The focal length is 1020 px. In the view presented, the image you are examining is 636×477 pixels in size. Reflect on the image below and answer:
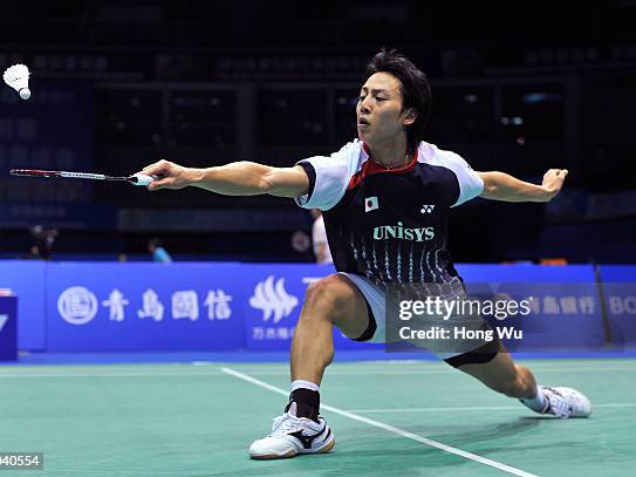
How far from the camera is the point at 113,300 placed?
11.1m

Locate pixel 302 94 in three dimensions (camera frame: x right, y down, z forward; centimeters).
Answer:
(-43, -404, 2875)

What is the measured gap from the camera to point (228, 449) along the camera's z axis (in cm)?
436

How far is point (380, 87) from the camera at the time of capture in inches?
175

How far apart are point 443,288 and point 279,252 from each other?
78.3 ft

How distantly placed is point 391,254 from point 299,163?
65cm

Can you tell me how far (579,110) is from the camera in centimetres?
2782

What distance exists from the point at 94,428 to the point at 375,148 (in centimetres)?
199

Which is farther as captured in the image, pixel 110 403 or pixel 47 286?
pixel 47 286

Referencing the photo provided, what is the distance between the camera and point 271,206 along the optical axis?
28269mm

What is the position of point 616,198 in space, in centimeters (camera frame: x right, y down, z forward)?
(732, -98, 2509)

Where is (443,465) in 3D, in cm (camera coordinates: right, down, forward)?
(47, 85, 385)

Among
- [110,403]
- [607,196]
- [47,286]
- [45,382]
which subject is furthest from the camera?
[607,196]

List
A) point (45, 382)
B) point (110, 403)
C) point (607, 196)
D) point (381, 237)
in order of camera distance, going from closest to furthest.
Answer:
point (381, 237) → point (110, 403) → point (45, 382) → point (607, 196)

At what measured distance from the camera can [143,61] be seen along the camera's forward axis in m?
28.1

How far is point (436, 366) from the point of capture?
970 cm

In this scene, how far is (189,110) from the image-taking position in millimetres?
28698

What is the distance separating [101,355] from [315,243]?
268 centimetres

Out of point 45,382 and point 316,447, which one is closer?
point 316,447

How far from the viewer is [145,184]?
3.38 meters

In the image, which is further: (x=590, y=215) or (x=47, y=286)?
(x=590, y=215)

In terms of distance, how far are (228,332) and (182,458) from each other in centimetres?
742

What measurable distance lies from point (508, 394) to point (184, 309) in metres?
6.81
